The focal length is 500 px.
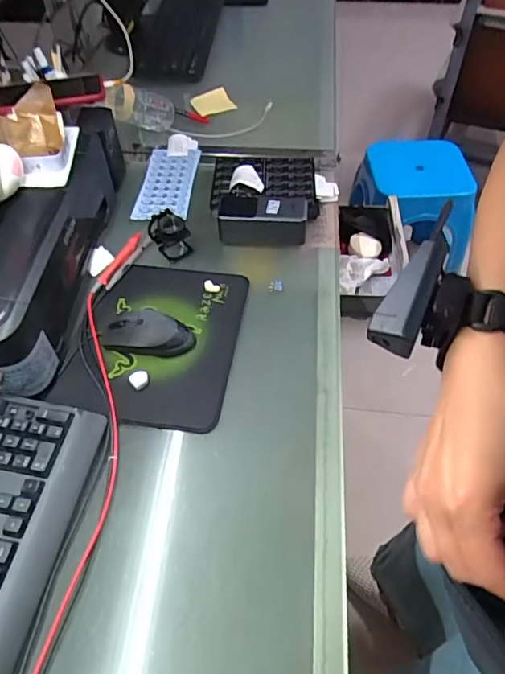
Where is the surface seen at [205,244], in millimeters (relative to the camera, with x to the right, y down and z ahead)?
(-71, -140, 759)

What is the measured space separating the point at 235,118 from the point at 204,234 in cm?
36.1

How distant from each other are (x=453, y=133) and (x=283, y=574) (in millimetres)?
2500

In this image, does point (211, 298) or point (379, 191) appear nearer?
point (211, 298)

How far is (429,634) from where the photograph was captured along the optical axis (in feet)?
2.576

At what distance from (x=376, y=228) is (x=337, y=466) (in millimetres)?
519

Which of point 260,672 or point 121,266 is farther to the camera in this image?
point 121,266

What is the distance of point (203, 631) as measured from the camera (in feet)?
1.453

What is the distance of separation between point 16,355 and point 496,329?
45.9cm

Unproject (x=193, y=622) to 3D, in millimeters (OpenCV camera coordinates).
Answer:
(-52, 253, 447)

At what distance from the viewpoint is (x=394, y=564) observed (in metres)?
0.822

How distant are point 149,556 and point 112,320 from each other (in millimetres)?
292

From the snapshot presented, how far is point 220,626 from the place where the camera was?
1.465ft

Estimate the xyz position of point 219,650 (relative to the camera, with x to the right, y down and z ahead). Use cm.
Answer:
(-2.8, 27.2, 43.7)

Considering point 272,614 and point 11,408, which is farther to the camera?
point 11,408

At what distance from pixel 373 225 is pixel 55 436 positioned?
65.1 cm

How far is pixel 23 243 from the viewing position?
0.644 meters

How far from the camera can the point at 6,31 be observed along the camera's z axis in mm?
2000

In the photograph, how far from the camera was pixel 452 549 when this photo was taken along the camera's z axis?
0.277 m

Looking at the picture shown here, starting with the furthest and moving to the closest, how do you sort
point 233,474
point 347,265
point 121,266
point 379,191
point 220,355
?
point 379,191 > point 347,265 > point 121,266 > point 220,355 > point 233,474

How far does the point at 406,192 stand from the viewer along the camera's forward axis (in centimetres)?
137.1

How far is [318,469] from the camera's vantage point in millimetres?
542

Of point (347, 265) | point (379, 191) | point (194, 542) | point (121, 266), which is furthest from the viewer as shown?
point (379, 191)
